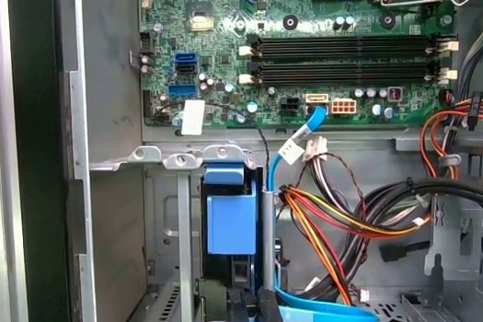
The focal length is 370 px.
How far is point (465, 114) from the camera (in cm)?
24.9
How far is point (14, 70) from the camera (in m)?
0.142
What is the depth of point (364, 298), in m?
0.308
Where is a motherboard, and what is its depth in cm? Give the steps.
Location: (269, 30)
Edge pixels: (141, 33), (452, 33)
Size in pixels = 452 - 141 = 311 px
Actual size: about 24.0 cm
Depth = focal length * actual size / size in pixels = 370 * 24.0 / 311 = 28.6 cm
